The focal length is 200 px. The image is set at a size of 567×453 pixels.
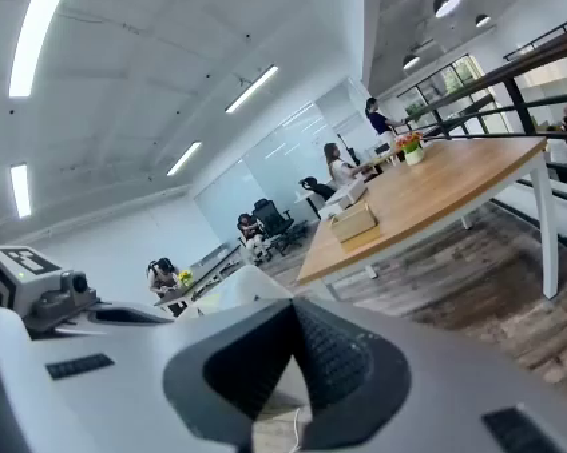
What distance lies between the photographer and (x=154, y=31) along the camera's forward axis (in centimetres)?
164.7

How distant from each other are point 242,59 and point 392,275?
425.7cm

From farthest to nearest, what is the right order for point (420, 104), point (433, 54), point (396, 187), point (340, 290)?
point (420, 104) > point (433, 54) > point (340, 290) > point (396, 187)

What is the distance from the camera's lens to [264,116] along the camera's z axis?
407.9cm

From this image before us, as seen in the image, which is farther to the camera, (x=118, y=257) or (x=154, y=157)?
(x=154, y=157)

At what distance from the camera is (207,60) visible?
2.68 metres

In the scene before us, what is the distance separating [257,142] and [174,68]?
2.31 meters

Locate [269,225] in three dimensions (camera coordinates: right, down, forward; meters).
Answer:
(-0.290, -0.024, 4.184)

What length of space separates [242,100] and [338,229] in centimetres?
333.6

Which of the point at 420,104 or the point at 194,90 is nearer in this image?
the point at 194,90

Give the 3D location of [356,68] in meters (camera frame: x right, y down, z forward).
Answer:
(1.418, -3.029, 3.050)

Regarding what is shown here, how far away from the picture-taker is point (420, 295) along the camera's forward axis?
118.1 centimetres

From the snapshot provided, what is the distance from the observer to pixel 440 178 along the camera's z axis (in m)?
0.65

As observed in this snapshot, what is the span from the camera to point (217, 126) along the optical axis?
4.62 metres

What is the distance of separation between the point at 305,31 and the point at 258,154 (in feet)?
9.43

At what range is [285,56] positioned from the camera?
3444mm

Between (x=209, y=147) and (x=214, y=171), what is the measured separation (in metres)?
0.65

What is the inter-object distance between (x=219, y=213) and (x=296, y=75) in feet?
12.80

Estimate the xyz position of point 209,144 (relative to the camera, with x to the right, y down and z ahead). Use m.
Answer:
(-1.960, -2.086, 4.811)

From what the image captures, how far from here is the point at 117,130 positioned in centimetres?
290.0

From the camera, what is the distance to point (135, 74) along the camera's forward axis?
2112 millimetres

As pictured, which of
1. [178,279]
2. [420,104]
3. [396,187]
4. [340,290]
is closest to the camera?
[396,187]
